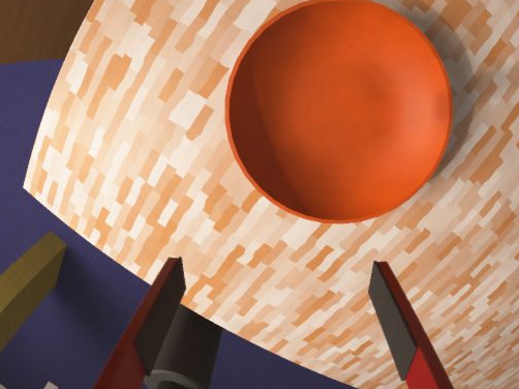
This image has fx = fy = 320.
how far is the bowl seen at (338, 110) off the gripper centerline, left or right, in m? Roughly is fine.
0.04 right
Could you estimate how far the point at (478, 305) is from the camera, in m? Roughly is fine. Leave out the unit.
0.30
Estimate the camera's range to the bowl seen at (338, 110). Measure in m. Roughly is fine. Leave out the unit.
0.23
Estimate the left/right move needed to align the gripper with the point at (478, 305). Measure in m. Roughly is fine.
0.23 right
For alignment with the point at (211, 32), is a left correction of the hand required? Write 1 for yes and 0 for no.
1
